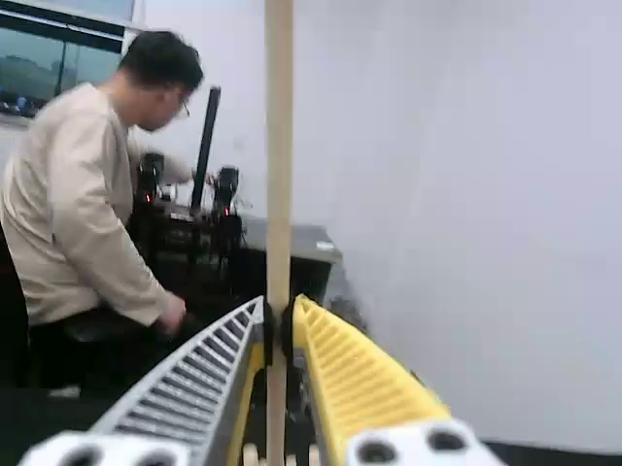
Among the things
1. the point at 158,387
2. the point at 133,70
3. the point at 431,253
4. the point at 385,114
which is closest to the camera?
the point at 158,387

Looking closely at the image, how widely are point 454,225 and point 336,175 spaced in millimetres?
906

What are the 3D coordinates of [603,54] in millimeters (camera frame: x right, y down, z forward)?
(789, -450, 1148)

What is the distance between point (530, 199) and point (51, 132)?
1.241m

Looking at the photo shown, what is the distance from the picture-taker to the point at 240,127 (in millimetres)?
2371

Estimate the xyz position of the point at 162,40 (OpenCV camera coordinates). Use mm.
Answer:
(-309, -420, 996)

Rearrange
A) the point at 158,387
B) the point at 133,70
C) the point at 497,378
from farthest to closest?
the point at 497,378, the point at 133,70, the point at 158,387

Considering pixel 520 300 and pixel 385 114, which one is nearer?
pixel 520 300

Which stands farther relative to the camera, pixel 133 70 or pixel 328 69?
pixel 328 69

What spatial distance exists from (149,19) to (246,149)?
0.838 m

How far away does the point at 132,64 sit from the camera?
0.999 metres

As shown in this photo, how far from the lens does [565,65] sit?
1258mm

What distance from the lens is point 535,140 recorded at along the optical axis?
4.331ft

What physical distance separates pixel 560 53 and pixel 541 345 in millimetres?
828

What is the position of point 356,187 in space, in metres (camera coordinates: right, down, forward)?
(0.302, -0.213, 2.382)

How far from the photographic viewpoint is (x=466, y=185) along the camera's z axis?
1.581 meters

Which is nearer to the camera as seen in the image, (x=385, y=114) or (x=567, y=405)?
(x=567, y=405)

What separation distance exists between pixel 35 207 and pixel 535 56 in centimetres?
143.1

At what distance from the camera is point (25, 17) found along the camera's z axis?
244.1 cm

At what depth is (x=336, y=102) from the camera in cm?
234.1

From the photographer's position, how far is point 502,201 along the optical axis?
4.588ft

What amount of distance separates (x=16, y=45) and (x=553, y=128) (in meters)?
2.726

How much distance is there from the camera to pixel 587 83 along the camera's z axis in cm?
118.0
